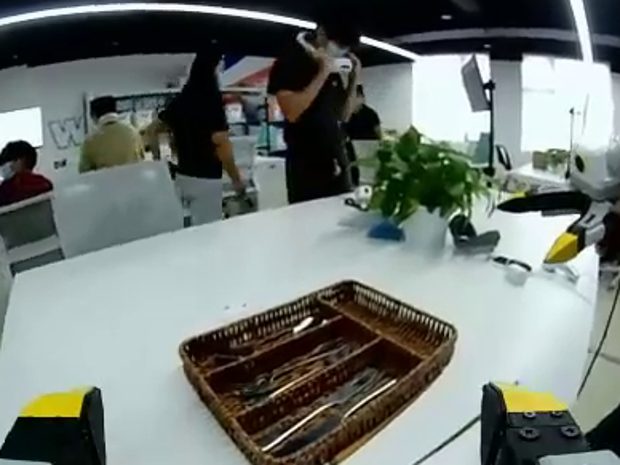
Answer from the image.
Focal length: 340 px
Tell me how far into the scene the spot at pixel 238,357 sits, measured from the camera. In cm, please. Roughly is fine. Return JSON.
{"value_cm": 47}

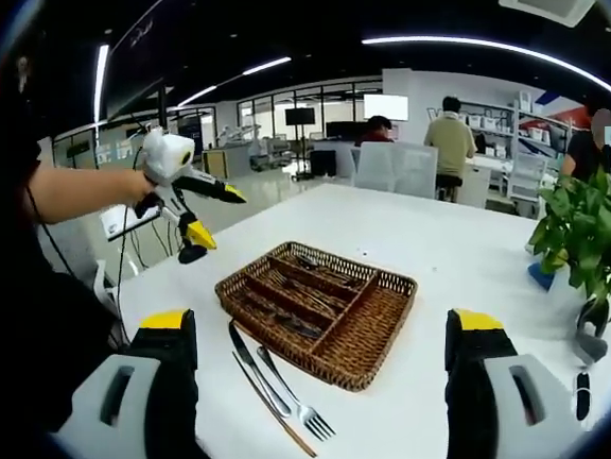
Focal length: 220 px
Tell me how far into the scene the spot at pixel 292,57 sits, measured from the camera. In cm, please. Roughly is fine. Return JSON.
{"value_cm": 375}

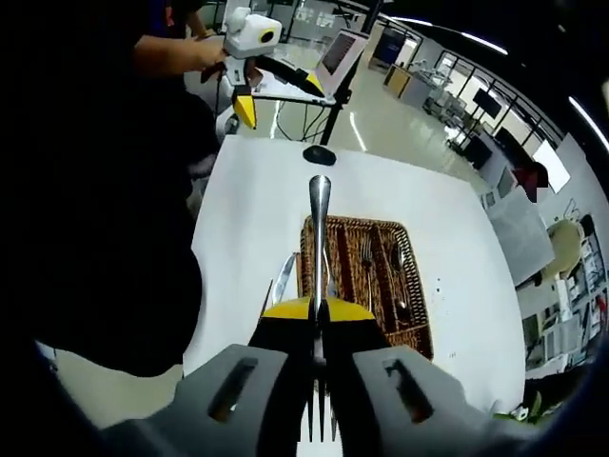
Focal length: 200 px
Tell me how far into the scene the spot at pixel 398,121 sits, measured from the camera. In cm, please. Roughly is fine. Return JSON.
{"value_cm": 323}

